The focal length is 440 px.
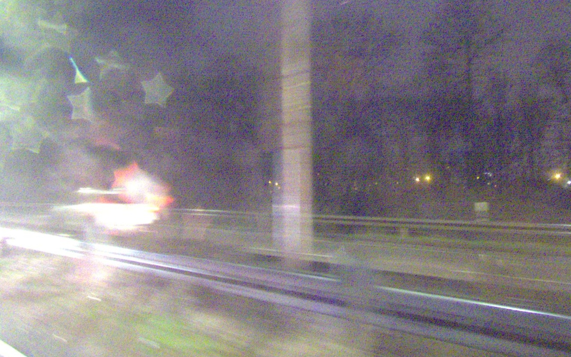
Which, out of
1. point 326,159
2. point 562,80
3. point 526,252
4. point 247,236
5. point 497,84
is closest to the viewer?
point 526,252

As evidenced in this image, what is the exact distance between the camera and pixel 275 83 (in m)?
4.17

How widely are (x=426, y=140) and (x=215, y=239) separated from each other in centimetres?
1018

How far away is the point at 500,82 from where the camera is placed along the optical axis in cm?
4770

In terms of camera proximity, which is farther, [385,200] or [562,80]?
[562,80]

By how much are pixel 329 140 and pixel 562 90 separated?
3042cm

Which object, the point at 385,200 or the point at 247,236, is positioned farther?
the point at 385,200

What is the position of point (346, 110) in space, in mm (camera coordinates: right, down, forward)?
(5510, -6006, 39351)

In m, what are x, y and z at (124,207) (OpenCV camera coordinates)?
(-4.31, 0.74, 11.69)

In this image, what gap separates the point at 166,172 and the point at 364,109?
24.6m

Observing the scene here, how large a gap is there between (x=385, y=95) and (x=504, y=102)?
21.4 meters

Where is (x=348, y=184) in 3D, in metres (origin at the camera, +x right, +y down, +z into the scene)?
(2.93, 0.26, 20.18)

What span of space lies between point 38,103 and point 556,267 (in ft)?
276

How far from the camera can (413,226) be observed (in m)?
13.7

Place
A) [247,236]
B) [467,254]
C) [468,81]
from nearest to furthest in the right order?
[467,254], [247,236], [468,81]

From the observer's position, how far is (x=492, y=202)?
54.9 feet

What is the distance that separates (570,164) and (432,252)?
112 ft

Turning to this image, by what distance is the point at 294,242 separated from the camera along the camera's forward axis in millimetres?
14917

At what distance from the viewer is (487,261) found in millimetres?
12088

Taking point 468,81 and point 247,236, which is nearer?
point 247,236

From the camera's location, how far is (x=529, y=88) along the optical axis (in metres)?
34.6

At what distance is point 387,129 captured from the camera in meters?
39.2

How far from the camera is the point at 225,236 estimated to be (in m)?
16.4
